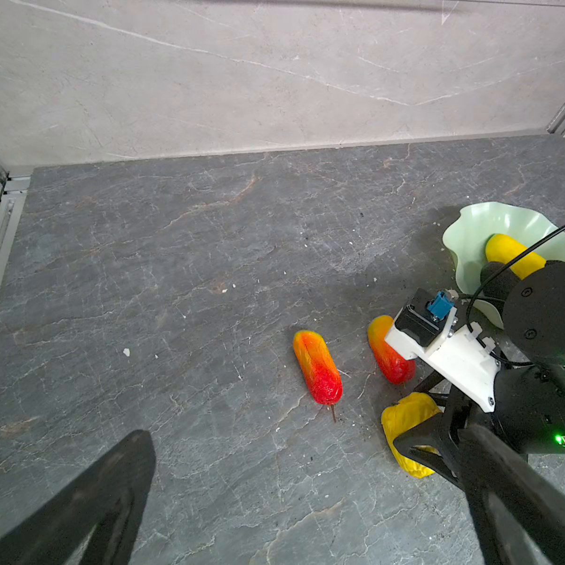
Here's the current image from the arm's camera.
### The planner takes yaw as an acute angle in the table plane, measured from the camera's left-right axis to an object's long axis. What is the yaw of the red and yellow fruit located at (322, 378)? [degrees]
68

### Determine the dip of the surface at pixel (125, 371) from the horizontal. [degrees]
0

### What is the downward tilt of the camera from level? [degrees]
56

